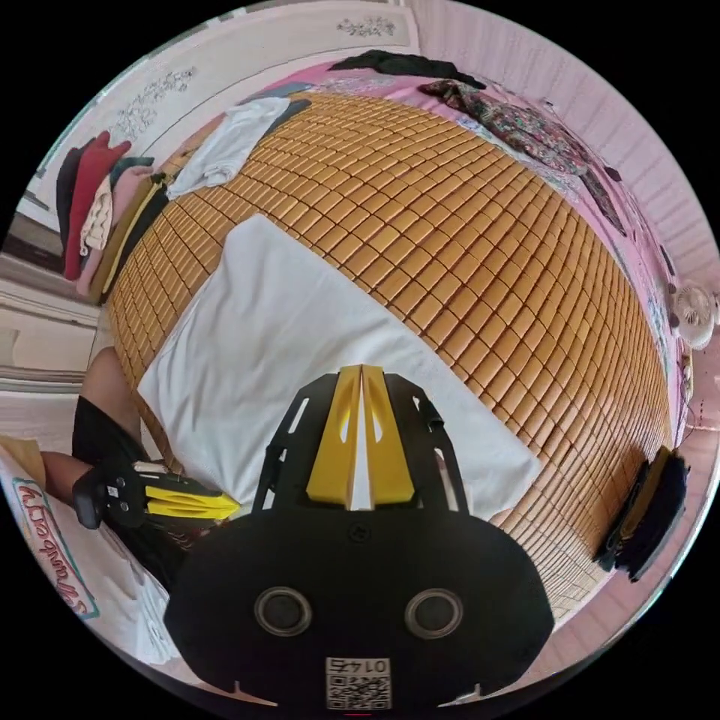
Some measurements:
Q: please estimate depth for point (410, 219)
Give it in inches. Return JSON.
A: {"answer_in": 8.3}
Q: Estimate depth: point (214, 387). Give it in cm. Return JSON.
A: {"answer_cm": 21.4}
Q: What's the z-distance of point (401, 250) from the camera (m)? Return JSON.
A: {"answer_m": 0.211}
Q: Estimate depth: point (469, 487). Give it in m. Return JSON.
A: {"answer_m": 0.192}
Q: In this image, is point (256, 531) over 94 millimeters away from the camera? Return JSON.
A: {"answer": false}
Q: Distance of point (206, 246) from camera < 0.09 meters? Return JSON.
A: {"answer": false}
